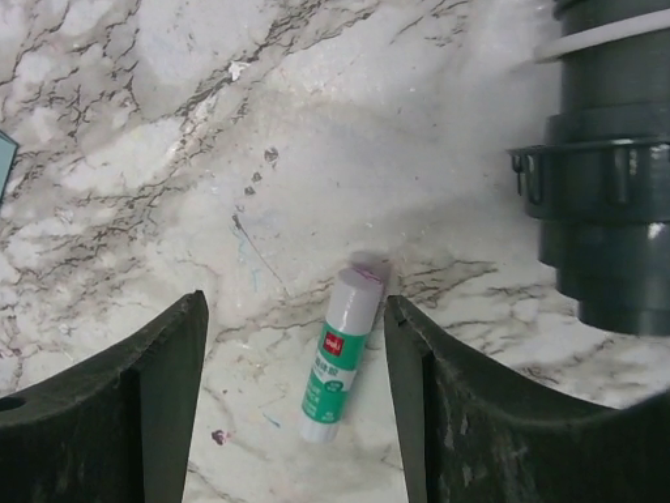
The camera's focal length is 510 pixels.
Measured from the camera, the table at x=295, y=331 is 23.9 cm away.
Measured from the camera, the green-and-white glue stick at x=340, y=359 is 21.4 cm away.
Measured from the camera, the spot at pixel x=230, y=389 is 26.1 cm away.
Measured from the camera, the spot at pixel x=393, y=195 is 20.6 cm away.
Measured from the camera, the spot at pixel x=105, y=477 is 7.8 cm away.
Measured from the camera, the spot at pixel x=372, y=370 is 23.4 cm away.
